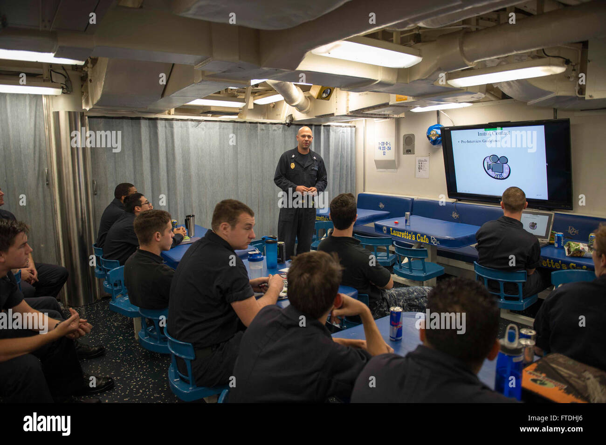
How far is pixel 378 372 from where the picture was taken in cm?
125

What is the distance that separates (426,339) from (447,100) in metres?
4.26

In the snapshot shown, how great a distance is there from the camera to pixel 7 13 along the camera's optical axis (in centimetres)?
193

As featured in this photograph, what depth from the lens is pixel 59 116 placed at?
469cm

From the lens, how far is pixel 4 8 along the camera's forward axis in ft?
6.13

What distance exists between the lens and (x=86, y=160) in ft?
16.1

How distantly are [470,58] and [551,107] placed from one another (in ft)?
7.19

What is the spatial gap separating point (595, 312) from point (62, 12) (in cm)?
290

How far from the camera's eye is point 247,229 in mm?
2408

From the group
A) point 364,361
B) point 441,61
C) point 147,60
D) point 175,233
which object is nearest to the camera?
point 364,361

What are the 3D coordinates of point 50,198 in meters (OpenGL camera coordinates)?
(-3.13, 0.30, -4.94)

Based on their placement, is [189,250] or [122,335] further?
[122,335]

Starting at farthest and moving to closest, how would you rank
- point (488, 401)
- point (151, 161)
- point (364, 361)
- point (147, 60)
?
point (151, 161), point (147, 60), point (364, 361), point (488, 401)

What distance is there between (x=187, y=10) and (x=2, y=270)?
1797 millimetres

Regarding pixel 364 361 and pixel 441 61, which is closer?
pixel 364 361

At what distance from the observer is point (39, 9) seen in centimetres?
194

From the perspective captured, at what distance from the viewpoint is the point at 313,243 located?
5.05 meters

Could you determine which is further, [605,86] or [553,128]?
[553,128]

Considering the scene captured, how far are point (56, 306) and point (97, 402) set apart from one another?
3.71 feet

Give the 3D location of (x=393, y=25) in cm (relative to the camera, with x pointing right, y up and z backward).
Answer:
(50, 108, -219)

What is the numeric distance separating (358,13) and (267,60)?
3.11 feet

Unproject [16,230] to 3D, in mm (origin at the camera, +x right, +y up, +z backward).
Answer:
(-1719, -50, -2385)

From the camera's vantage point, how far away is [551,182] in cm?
489
